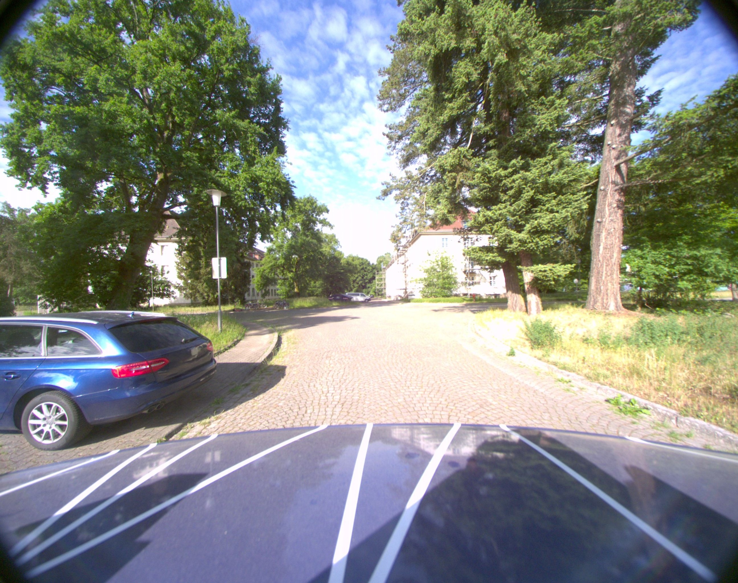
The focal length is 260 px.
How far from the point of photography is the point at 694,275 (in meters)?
8.49

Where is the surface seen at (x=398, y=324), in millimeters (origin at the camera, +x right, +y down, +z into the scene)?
(1492, 1589, 13772)

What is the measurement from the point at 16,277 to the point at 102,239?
221ft

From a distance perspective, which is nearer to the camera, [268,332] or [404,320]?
[268,332]

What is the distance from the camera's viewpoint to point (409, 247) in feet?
187

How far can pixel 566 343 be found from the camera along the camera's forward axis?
6.69 meters

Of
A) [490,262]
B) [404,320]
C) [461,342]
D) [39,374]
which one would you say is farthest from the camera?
[404,320]

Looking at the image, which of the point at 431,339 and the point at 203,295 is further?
the point at 203,295

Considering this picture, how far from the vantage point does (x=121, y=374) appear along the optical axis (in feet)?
9.48

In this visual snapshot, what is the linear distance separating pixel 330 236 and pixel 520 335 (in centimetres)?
7081

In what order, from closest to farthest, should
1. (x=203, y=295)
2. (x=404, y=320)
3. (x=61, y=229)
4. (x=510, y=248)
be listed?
1. (x=510, y=248)
2. (x=404, y=320)
3. (x=61, y=229)
4. (x=203, y=295)

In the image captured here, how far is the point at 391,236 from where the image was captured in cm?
1479

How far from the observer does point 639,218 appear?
12536 millimetres

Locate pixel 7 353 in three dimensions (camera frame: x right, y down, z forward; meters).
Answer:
(-4.39, 0.72, 3.14)

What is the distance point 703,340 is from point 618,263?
218 inches

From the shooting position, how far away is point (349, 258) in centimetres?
7662

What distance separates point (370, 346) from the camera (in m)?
8.42

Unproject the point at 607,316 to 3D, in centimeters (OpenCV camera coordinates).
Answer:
(894, 84, 977)

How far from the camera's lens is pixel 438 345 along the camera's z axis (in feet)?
27.3

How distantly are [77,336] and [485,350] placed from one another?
8.20 metres

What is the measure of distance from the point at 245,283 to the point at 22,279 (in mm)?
66032

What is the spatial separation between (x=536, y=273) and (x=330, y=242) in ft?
231
